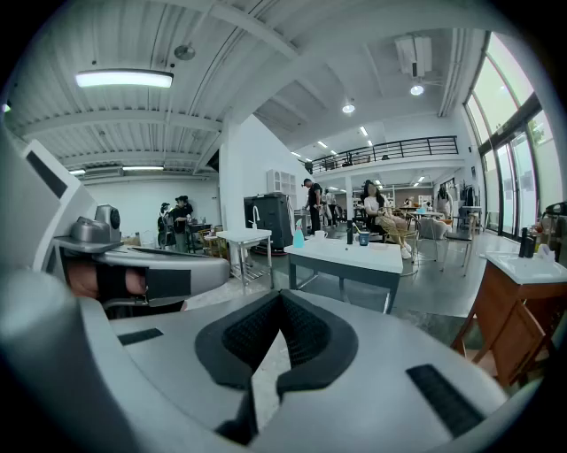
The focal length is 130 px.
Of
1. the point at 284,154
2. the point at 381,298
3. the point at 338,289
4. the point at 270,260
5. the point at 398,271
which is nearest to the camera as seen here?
the point at 398,271

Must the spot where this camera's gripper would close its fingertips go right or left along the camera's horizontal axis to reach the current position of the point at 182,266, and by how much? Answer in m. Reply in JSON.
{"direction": "left", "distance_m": 0.063}

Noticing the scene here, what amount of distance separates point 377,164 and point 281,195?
5.079m

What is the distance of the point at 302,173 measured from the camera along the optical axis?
15.161 ft

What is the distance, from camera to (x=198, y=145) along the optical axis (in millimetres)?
2739

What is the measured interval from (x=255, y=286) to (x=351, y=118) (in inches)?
284.71

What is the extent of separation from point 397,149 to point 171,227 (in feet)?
27.053

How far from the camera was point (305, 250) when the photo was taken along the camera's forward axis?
0.812 meters

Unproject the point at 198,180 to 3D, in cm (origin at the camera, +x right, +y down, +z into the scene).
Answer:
(-313.6, -162.5, 439.2)

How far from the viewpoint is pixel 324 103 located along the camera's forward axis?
4688 mm

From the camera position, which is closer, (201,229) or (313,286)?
(313,286)

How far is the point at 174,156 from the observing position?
9.061 feet

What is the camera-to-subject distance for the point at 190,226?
2.435 metres

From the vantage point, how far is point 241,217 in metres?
2.079

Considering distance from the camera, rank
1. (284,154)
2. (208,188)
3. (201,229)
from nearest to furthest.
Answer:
(201,229)
(284,154)
(208,188)

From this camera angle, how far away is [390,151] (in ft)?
14.169

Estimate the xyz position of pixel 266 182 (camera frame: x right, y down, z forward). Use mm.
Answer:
(-417, -1076, 3419)

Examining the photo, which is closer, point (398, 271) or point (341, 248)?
point (398, 271)

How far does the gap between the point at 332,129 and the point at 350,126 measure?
876mm

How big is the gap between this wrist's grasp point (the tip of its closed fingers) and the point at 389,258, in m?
0.700

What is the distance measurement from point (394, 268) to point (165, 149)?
4.480 m

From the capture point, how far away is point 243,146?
278.1 cm

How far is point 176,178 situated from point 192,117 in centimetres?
291.7

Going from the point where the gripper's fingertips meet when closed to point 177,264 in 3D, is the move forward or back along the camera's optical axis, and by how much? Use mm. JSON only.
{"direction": "back", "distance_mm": 30}

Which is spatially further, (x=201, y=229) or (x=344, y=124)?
(x=344, y=124)

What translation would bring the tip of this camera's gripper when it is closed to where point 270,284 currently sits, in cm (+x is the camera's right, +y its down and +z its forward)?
(-14.4, 75.5, 156.8)

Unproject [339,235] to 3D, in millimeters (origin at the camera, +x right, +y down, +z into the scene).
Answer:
(1492, 319, 3296)
